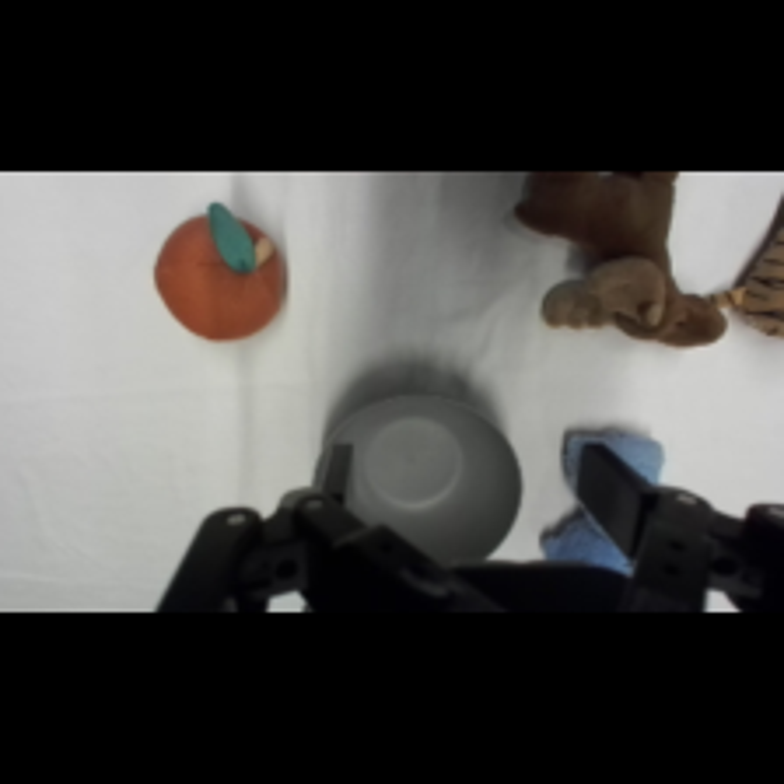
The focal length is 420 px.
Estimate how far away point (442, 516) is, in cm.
41.9
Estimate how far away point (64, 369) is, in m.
0.39
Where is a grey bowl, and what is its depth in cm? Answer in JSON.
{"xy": [435, 470], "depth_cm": 41.3}
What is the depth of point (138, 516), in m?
0.44
